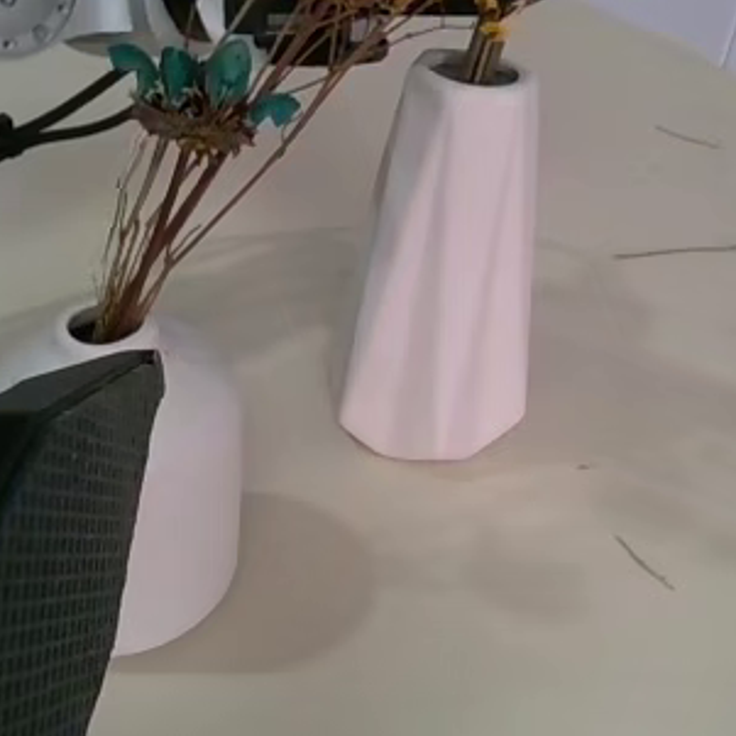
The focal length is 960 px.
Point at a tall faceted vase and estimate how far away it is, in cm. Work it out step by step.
Position in the image: (436, 372)
Opposite edges: (430, 461), (449, 53)
Apparent size = √((449 − 430)² + (461 − 53)²) = 408 px
True size ≈ 14.9 cm
Depth = focal length × true size ÷ apparent size = 960 × 14.9 ÷ 408 = 35.1 cm
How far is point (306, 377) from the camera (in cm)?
40.1
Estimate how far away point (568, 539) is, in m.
0.35
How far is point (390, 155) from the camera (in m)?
0.33
